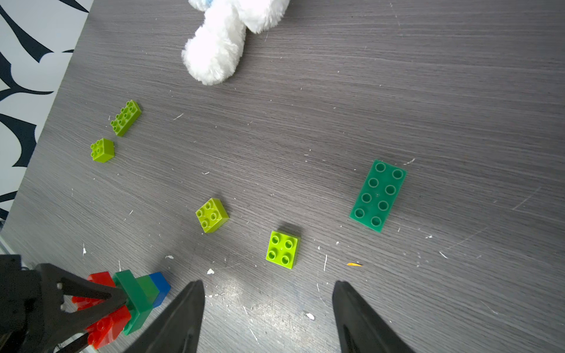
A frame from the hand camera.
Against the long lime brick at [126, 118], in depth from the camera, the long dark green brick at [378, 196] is closer.
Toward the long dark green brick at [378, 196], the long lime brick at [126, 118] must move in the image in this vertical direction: down.
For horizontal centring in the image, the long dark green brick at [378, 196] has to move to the left.
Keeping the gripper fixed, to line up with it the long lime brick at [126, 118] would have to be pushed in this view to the right.
